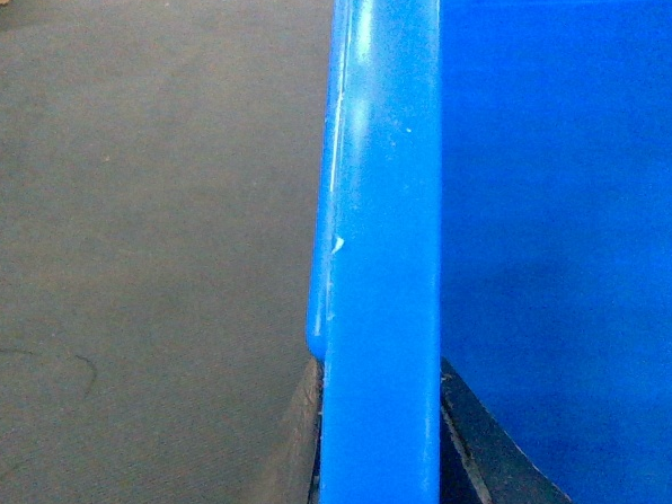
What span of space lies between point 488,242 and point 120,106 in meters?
0.570

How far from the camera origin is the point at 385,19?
0.265 ft

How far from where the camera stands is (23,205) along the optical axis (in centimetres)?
50.0

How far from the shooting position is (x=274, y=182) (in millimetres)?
483

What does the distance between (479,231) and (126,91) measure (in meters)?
0.589

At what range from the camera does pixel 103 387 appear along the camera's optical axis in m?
0.342

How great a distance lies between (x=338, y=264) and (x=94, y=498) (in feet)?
1.025

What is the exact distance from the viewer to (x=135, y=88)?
2.115 feet

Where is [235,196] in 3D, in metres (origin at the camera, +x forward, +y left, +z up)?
(0.480, 0.106, 0.058)

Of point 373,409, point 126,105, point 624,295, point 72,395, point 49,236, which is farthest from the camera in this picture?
point 126,105

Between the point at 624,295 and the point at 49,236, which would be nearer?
the point at 624,295

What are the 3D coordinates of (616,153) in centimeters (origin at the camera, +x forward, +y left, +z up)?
(24.0, -14.8, 5.2)

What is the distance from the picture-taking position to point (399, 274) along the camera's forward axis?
6.7 centimetres

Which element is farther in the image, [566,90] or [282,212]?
[282,212]

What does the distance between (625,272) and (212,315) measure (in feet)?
0.962

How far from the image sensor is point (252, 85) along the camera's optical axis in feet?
2.039

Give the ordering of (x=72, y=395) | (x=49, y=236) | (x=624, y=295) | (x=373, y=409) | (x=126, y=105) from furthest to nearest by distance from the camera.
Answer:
(x=126, y=105)
(x=49, y=236)
(x=72, y=395)
(x=624, y=295)
(x=373, y=409)

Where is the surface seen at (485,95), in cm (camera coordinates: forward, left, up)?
(25.4, -8.3, 8.7)

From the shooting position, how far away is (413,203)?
0.230 ft

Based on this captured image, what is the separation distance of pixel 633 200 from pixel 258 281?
279 millimetres

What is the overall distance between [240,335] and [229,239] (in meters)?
0.111

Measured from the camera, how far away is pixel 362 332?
2.57 inches

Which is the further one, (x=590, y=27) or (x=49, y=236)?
(x=49, y=236)
